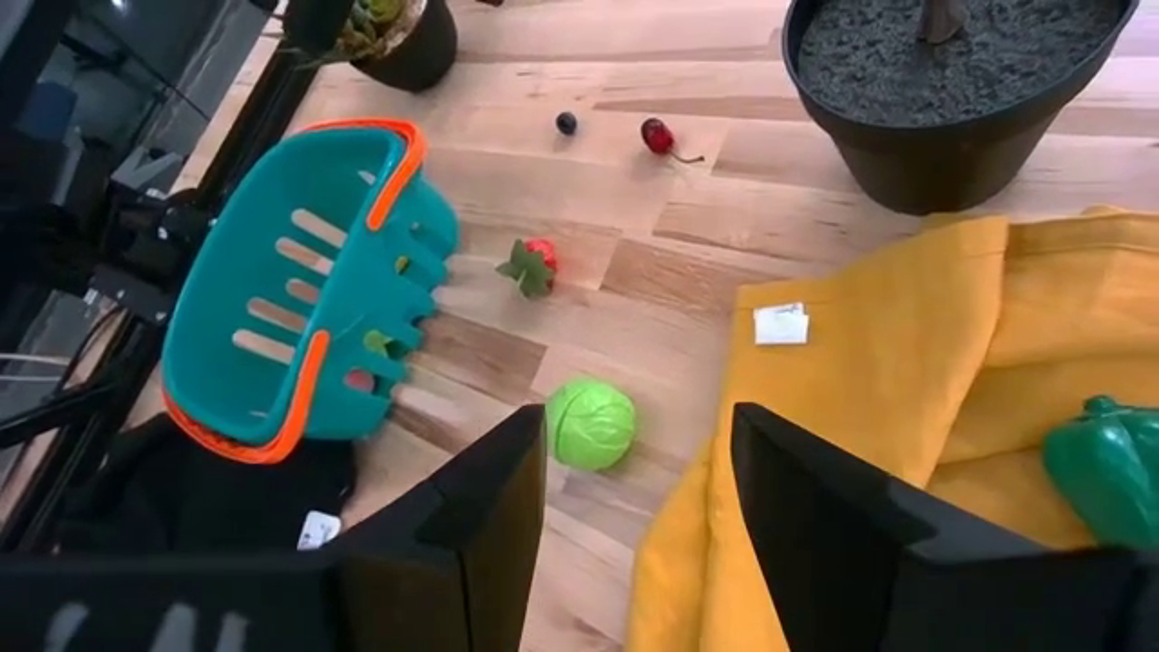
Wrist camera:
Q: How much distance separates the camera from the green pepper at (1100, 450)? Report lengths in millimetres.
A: It's about 205mm away.
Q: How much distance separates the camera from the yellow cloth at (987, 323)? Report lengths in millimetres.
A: It's about 236mm away.
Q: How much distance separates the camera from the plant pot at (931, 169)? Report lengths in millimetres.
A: It's about 248mm away.
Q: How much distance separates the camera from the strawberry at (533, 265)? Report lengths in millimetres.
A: It's about 373mm away.
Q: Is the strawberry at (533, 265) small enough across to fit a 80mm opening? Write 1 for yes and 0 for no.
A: 1
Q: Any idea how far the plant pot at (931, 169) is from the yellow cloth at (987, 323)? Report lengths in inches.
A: Just about 2.7in.
